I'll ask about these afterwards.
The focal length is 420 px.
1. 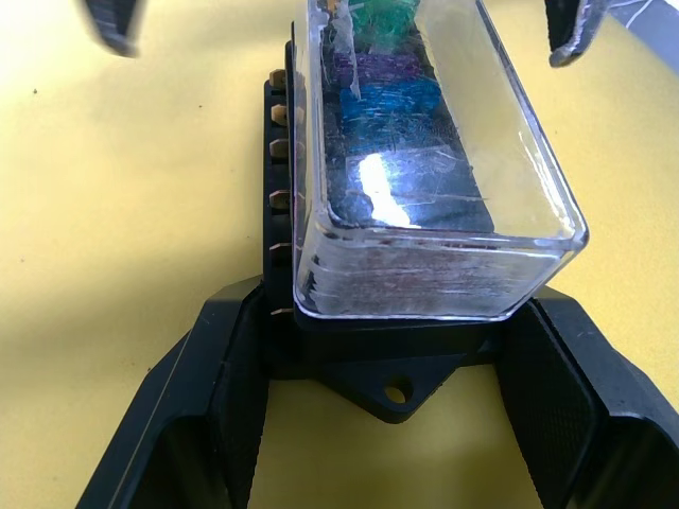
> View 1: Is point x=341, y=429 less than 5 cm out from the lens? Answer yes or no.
no
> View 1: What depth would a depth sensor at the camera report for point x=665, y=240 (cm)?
11.1
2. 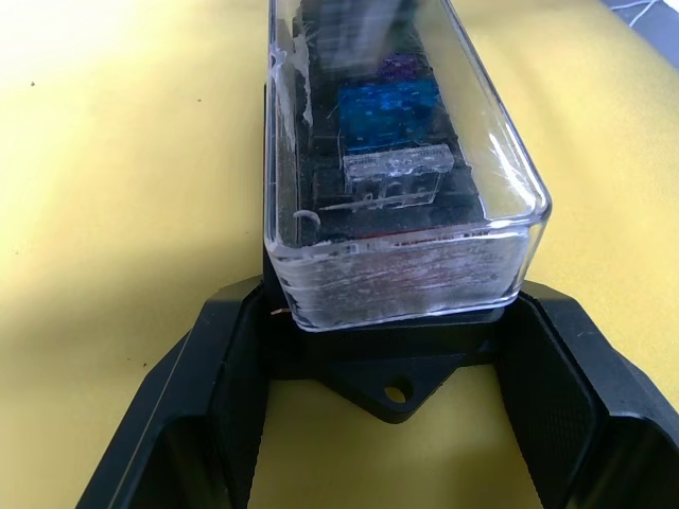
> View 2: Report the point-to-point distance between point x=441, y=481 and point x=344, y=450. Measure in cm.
2.0
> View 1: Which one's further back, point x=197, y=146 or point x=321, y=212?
point x=197, y=146
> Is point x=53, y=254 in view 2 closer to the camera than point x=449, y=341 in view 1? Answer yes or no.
no
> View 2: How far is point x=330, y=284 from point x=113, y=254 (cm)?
7.5
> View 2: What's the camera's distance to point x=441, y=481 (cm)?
8.1
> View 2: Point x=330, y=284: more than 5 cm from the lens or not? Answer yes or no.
yes
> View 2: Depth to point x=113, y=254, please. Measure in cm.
11.3
